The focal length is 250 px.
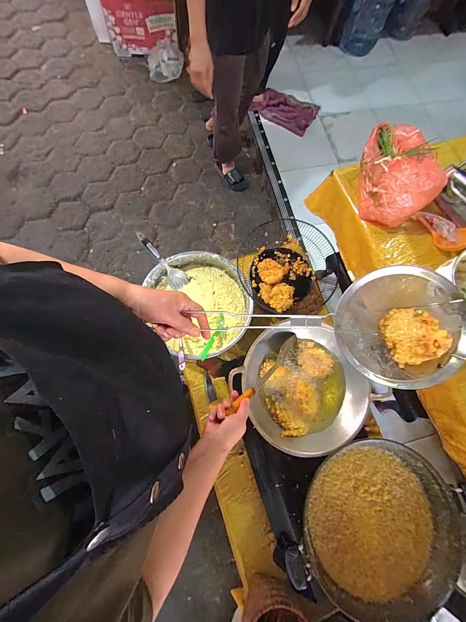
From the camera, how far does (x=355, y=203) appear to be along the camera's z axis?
77.5cm

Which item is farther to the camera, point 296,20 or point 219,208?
point 219,208

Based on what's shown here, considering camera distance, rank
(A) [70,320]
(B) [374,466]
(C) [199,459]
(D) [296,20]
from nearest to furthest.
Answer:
1. (A) [70,320]
2. (C) [199,459]
3. (B) [374,466]
4. (D) [296,20]

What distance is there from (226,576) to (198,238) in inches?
61.66

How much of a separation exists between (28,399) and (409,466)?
0.92 meters

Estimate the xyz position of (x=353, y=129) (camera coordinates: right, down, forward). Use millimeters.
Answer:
(781, -1177, 1652)

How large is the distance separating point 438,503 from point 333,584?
0.34 meters

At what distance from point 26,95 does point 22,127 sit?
29.3 centimetres

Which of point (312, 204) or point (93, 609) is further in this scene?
point (312, 204)

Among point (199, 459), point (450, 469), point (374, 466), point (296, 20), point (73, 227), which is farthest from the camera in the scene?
point (73, 227)

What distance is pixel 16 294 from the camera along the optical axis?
0.643ft

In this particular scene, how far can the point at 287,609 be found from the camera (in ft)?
2.21

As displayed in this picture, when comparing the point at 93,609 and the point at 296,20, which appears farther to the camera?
the point at 296,20

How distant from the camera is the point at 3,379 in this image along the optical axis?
15.7cm

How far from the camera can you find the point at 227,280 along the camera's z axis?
38.06 inches

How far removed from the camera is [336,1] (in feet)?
5.33

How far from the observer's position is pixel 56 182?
59.13 inches

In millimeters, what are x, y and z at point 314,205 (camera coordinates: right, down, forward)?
(276, -358, 865)

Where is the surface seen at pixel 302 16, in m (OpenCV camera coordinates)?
(0.222, -0.946, 0.817)

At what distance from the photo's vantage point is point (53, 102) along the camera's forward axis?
166.3 centimetres

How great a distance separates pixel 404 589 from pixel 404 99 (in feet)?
7.49

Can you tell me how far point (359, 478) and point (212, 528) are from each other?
731 mm

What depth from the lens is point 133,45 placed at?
68.02 inches
